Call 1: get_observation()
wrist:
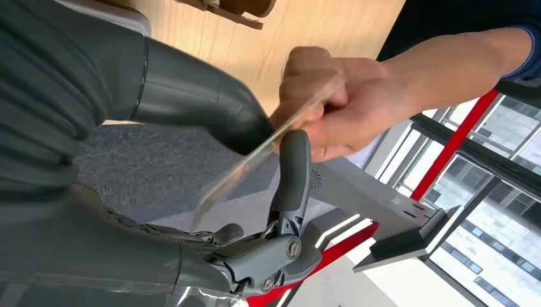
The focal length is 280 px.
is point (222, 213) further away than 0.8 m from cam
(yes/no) yes
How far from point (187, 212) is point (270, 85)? They're about 1.406 m apart.
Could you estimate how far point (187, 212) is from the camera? The depth is 1.619 m.
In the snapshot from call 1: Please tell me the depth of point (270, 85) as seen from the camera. 0.367 m, roughly.
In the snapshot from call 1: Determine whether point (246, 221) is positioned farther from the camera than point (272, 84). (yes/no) yes
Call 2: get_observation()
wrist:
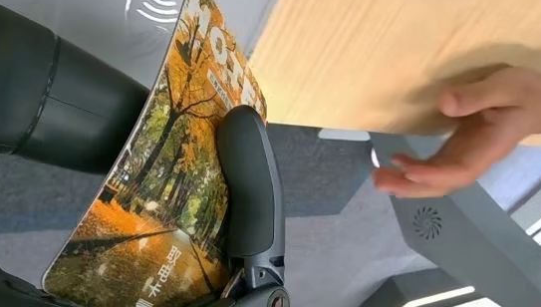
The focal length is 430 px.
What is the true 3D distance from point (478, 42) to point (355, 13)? Somewhere around 0.113 m.
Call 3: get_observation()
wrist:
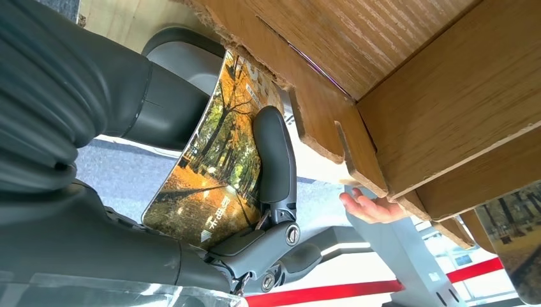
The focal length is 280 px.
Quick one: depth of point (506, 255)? It's roughly 0.087 m from the lens.
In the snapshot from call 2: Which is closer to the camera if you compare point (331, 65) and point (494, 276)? Point (331, 65), it seems.
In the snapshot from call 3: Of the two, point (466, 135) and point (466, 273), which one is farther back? It's point (466, 273).
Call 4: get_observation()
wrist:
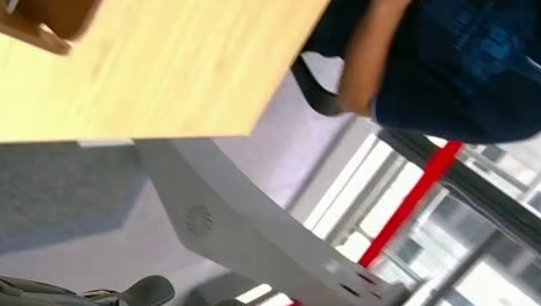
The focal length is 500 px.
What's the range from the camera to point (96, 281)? It's roughly 2.073 m from the lens.
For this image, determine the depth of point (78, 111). Somewhere near 0.383 m.
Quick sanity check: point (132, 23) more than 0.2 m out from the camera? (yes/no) yes
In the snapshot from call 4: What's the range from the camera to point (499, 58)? It's 0.675 m away.
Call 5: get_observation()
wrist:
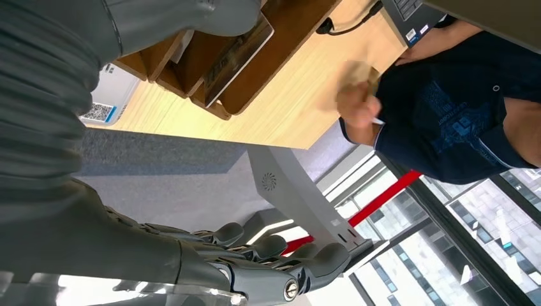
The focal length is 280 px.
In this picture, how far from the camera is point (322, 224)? Roughly 1.073 m.
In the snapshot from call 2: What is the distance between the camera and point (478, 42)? About 0.300 m.
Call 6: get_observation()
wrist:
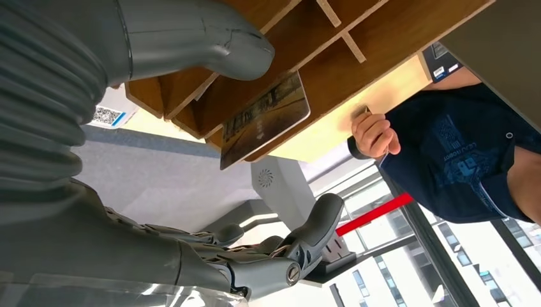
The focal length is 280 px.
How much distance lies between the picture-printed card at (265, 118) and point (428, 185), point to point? That's roughly 0.657 m.
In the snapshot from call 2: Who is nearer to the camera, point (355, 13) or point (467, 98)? It's point (355, 13).
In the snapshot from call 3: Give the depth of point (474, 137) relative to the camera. About 0.088 m.
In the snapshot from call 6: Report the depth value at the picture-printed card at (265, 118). Roughly 0.131 m from the viewpoint.
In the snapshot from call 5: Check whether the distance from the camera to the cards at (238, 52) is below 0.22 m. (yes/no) yes
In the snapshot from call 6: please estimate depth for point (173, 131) Somewhere near 0.331 m.
